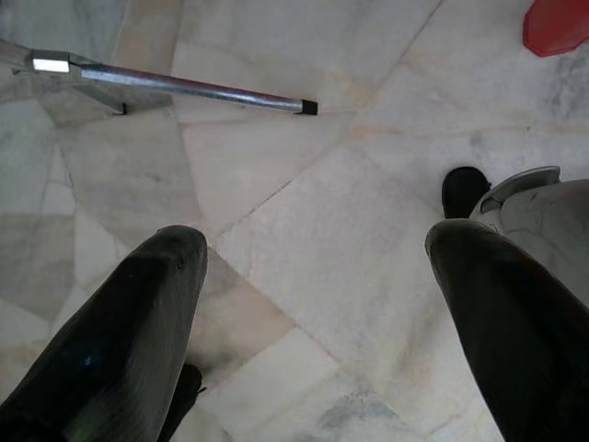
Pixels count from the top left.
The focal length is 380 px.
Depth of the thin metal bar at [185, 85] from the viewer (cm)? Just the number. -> 47.9
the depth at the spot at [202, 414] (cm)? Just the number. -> 78.5
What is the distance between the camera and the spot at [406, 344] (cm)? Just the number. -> 64.5
